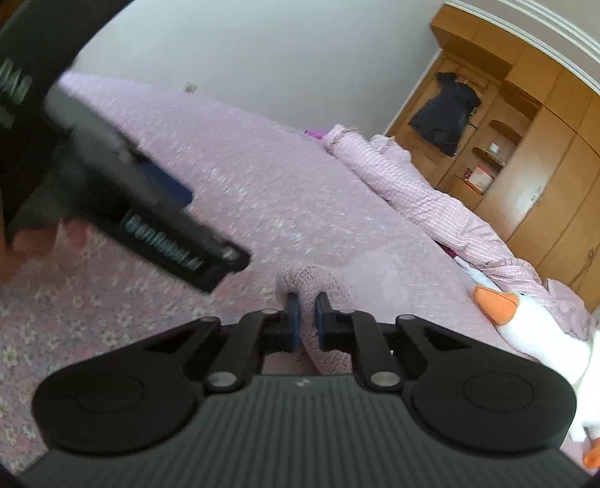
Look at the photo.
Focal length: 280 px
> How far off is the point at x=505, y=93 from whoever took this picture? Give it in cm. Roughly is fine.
221 cm.
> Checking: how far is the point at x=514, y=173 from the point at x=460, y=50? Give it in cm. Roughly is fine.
170 cm.
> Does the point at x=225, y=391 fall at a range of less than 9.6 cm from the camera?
Yes.
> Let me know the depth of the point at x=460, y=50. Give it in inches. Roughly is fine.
95 in.
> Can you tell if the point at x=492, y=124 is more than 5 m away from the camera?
No.
